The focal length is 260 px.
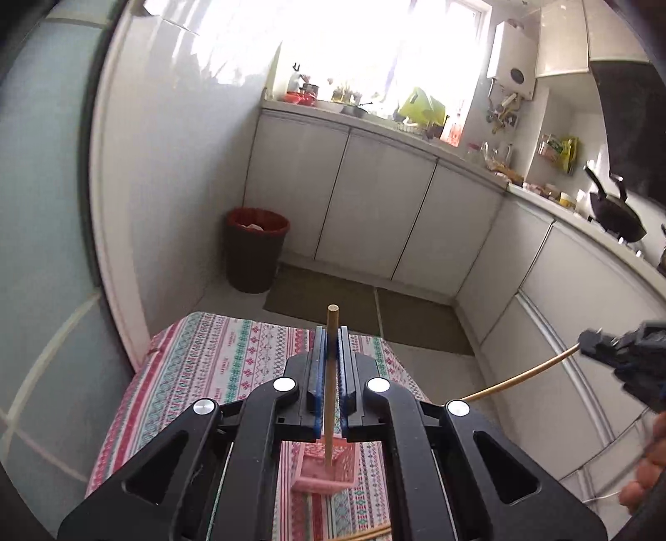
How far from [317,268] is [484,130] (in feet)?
4.712

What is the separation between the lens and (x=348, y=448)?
286 millimetres

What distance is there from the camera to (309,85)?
1.281m

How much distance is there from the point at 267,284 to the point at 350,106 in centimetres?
102.0

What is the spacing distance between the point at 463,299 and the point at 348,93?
141.1cm

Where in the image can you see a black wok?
(616, 212)

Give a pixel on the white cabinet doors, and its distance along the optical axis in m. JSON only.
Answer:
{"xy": [374, 208], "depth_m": 1.110}

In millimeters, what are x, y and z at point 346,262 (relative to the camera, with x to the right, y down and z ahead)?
(66, -49, 1261)

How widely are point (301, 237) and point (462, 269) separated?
0.840 meters

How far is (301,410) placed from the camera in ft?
0.228

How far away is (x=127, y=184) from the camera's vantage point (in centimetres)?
25.9

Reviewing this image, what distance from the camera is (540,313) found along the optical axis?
68.6cm

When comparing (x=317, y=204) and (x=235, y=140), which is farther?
(x=317, y=204)

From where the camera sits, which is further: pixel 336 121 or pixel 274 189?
pixel 274 189

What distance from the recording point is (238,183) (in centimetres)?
99.0

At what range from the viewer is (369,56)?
1.212 m

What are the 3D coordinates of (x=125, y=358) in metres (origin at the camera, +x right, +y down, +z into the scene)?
(-0.375, 0.155, 0.330)

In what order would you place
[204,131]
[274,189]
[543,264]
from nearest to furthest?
[204,131], [543,264], [274,189]

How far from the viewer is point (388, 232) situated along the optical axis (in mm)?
1162
